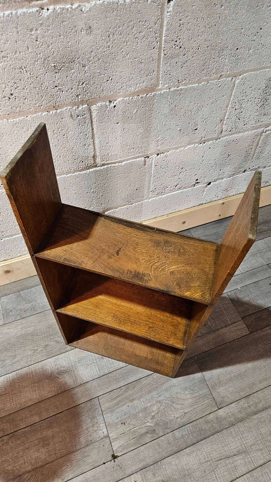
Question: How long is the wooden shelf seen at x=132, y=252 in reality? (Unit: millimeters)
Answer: about 425mm

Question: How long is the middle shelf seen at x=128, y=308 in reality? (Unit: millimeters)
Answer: about 382mm

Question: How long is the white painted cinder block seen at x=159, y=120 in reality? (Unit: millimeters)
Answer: about 434mm

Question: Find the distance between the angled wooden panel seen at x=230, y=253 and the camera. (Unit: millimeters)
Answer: about 755mm

